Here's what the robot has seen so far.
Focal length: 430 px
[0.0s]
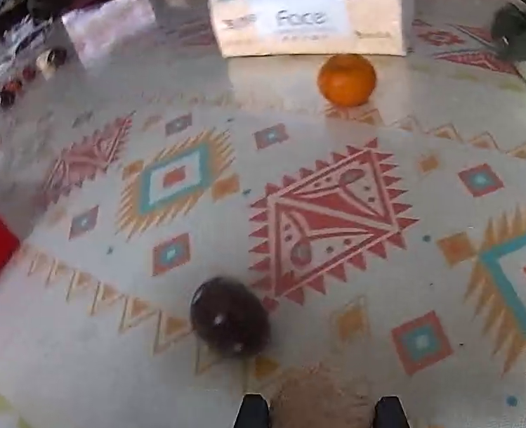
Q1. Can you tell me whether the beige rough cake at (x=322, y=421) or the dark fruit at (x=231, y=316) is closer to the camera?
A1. the beige rough cake

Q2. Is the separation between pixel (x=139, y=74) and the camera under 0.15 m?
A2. no

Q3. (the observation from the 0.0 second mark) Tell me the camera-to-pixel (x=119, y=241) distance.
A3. 0.207 m

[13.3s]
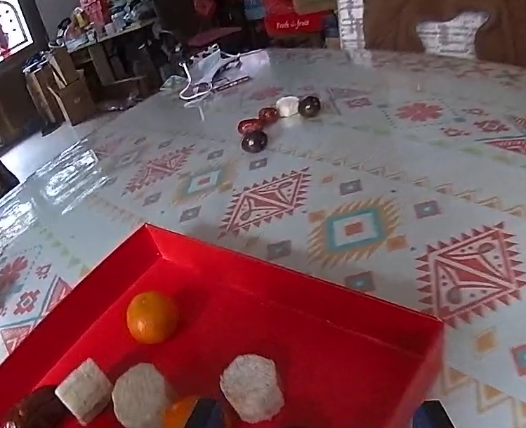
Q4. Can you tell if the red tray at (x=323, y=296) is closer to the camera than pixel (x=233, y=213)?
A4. yes

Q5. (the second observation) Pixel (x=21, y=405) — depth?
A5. 0.215 m

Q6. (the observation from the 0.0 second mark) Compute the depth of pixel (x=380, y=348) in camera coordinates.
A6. 0.134 m

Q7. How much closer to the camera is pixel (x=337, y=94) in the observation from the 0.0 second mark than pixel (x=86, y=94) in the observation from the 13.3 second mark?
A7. 3.773 m

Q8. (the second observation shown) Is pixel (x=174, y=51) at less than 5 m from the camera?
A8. yes

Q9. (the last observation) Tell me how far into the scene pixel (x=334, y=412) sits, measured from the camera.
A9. 0.190 m

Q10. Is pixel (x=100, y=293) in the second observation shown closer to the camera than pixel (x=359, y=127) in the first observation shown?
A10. no

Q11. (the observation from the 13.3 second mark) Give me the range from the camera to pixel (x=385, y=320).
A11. 0.202 m

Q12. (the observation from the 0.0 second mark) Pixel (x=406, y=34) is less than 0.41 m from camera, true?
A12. yes

